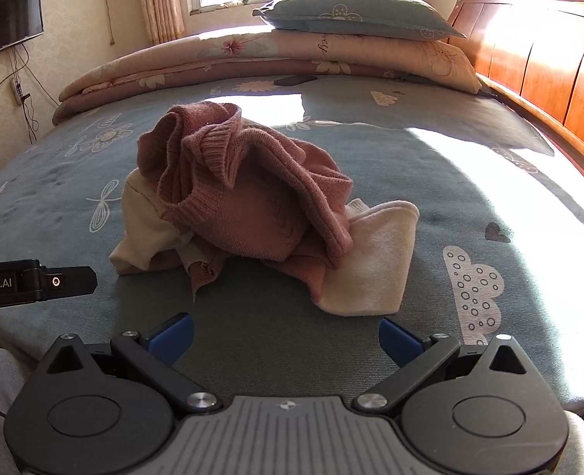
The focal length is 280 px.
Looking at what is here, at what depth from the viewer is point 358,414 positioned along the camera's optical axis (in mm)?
52

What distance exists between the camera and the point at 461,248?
0.288 metres

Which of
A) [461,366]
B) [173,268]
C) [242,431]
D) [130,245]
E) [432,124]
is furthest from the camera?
[432,124]

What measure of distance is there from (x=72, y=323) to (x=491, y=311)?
44.3cm

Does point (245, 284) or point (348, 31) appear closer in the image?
point (245, 284)

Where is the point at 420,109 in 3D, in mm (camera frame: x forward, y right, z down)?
(622, 322, -322)

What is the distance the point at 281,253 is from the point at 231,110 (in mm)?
129

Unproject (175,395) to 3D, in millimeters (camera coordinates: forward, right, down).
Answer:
(56, -27, 36)

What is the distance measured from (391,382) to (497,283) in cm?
27.0

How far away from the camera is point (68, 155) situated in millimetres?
599

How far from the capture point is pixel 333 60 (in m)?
0.882

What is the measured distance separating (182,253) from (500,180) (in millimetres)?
489

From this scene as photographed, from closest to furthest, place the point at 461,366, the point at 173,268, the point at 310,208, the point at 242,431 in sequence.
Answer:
the point at 242,431 → the point at 461,366 → the point at 310,208 → the point at 173,268

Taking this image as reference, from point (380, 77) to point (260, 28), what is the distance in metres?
0.483

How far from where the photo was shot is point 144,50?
943mm

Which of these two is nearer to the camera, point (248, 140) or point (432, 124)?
point (248, 140)

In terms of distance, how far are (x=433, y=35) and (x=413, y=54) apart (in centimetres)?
11.3

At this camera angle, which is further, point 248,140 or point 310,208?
point 310,208

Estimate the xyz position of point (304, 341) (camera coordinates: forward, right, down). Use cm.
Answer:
(22.7, 1.1, 8.5)

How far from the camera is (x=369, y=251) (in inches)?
10.14

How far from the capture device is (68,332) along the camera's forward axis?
0.234 m

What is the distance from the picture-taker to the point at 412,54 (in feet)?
2.605

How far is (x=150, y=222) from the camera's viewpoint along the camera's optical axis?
234 millimetres
